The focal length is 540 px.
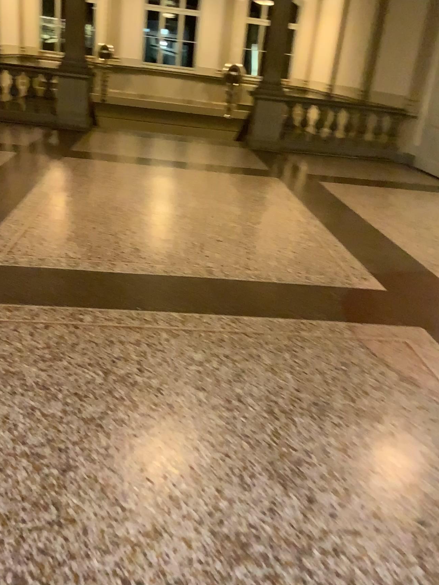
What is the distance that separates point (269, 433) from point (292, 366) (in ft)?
1.84

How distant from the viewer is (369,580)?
1576mm

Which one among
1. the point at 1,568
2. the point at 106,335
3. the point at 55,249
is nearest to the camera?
the point at 1,568

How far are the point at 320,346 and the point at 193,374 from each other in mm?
772

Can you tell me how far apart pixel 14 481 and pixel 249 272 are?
223cm

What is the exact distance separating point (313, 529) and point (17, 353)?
151 cm

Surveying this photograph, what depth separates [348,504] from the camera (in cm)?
183

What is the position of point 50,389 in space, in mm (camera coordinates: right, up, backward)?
(-695, -399, -2238)

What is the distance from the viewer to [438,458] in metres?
2.12

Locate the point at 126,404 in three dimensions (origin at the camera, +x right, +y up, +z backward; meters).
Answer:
(-0.37, -0.45, -2.19)

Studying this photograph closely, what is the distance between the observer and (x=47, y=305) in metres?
2.98

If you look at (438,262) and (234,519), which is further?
(438,262)

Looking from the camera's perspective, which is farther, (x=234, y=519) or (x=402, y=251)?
(x=402, y=251)

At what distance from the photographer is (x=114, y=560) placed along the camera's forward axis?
5.03 feet

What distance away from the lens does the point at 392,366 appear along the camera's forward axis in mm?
2746

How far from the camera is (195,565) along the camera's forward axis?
1.55m

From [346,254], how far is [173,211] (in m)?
1.59

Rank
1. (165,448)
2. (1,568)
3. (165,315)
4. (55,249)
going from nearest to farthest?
1. (1,568)
2. (165,448)
3. (165,315)
4. (55,249)

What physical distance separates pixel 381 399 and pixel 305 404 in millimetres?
383

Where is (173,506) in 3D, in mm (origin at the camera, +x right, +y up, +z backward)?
(-147, -678, -1730)

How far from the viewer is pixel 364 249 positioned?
180 inches

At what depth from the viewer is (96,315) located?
2.91m

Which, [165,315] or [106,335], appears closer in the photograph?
[106,335]
